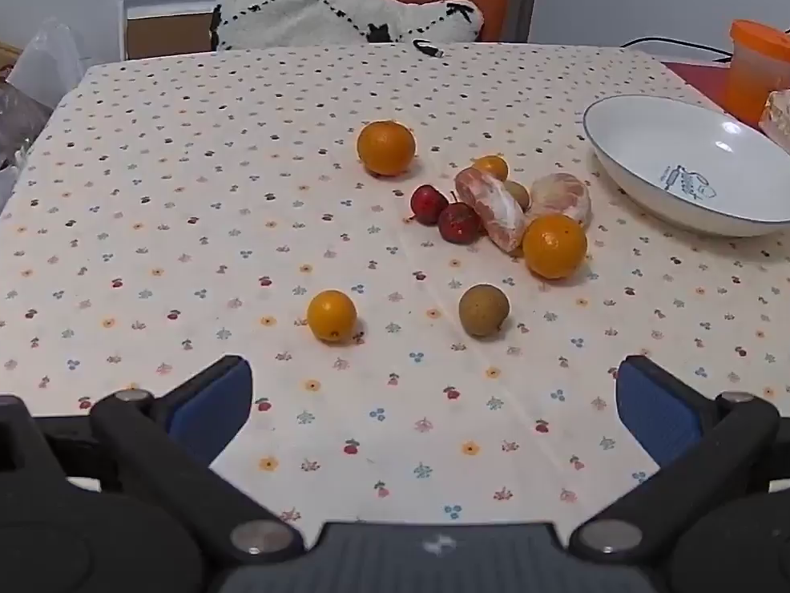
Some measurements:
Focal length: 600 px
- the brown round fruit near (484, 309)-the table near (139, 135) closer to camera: brown round fruit
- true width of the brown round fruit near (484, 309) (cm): 2.7
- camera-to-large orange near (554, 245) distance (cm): 34.1
